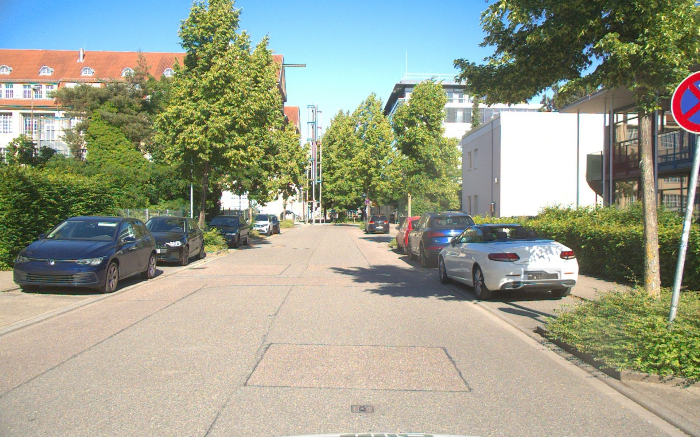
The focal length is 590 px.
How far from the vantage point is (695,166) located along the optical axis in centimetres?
2224

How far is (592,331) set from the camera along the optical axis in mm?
6765

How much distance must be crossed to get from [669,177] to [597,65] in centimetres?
2320

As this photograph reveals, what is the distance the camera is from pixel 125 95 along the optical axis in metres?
36.4

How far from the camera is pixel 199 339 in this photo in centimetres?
740

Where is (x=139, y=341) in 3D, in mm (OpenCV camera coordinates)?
(-2718, 1514, 7381)

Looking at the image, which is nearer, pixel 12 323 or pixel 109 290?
pixel 12 323

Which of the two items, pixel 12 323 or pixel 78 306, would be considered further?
pixel 78 306

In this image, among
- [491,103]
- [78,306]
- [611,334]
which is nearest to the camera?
[611,334]

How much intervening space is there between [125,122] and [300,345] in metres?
32.1

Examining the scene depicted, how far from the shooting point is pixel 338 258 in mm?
21757

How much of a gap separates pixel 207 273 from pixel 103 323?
25.2ft

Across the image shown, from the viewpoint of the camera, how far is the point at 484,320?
9.09m

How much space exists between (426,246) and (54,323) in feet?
36.8

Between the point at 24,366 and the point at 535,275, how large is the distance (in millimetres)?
7970

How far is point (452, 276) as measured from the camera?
13399 millimetres

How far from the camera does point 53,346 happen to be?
712cm

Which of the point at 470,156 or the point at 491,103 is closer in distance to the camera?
the point at 491,103

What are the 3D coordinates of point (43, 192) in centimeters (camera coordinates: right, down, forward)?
(-873, -60, 1648)

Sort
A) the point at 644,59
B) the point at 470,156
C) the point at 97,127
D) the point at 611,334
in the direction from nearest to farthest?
1. the point at 611,334
2. the point at 644,59
3. the point at 97,127
4. the point at 470,156

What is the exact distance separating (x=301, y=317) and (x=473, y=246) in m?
4.34

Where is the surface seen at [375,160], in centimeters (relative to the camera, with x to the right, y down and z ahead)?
(217, -559, 6355)

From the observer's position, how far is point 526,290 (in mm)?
10706
